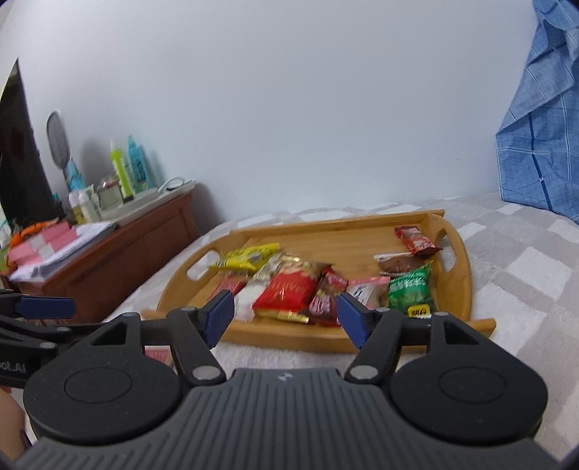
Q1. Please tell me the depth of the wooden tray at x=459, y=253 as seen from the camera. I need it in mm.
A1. 234 mm

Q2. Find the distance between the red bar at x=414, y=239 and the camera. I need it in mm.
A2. 306 mm

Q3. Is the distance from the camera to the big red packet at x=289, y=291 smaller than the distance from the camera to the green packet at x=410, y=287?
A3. no

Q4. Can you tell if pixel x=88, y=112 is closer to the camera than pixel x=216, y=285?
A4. no

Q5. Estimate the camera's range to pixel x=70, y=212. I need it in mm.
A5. 587 mm

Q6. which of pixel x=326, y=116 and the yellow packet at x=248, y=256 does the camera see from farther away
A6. pixel x=326, y=116

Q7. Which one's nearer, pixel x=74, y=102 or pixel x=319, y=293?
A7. pixel x=319, y=293

